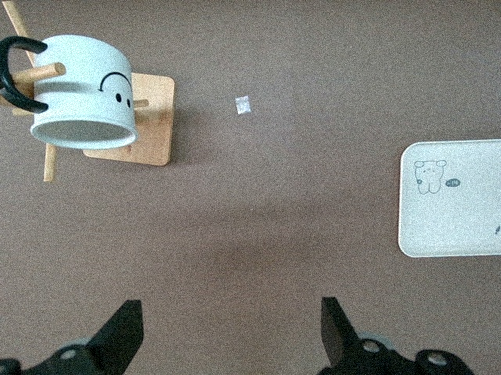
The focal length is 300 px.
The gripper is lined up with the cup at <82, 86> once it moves one hundred forty-four millimetres left and one hundred forty-seven millimetres up.
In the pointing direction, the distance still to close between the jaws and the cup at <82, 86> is one hundred twenty-two millimetres.
